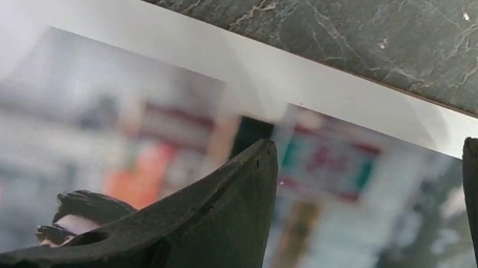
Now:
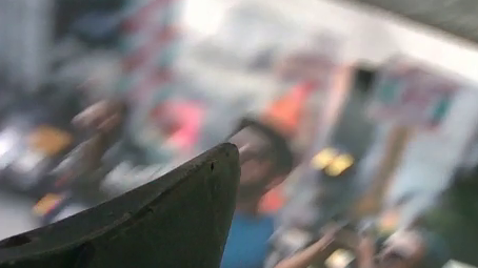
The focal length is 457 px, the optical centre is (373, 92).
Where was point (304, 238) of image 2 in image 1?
out of view
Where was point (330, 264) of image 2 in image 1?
out of view
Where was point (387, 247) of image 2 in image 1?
out of view
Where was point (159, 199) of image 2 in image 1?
on the gripper
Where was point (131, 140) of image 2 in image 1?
out of view
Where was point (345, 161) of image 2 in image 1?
hidden
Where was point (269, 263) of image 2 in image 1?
out of view
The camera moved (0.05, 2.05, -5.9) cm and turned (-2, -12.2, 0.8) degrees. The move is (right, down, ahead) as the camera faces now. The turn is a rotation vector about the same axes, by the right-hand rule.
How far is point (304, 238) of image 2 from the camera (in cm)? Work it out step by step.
In image 1: out of view, so can't triangulate
Estimated depth ≈ 26.0 cm
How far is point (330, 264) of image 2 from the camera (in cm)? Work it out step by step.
In image 1: out of view, so can't triangulate
Estimated depth ≈ 26.5 cm
